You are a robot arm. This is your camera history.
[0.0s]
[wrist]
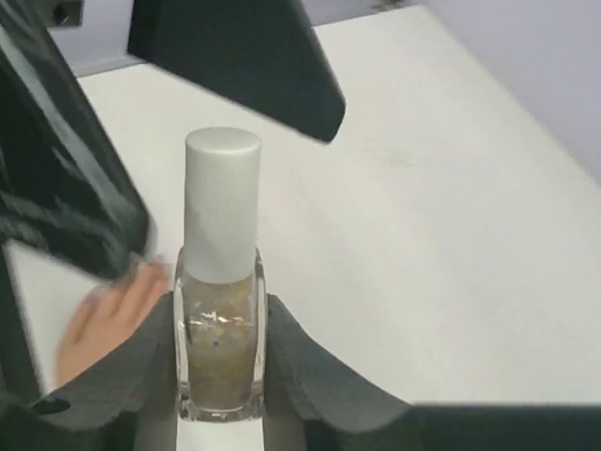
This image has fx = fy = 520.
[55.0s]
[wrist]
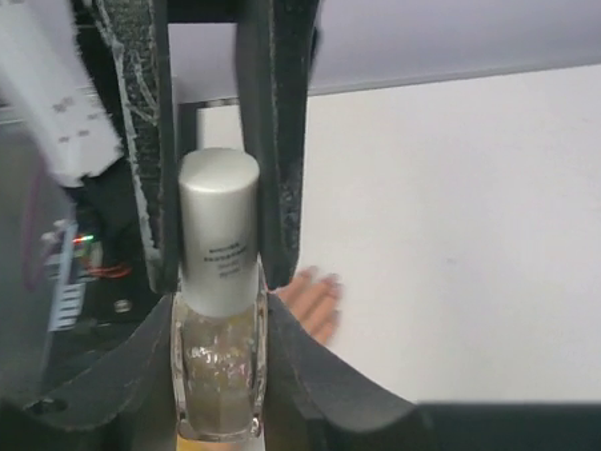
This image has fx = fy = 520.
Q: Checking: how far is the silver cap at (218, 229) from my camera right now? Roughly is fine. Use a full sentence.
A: The silver cap at (218, 229) lies at roughly 4 in from the camera.
